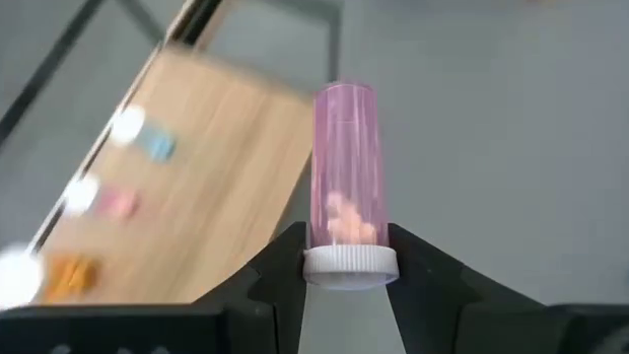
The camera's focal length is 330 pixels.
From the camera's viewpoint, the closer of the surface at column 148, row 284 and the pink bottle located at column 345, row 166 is the pink bottle located at column 345, row 166.
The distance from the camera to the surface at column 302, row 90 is 37.9 centimeters.
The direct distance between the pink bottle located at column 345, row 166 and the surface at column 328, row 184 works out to 0.7 centimeters.
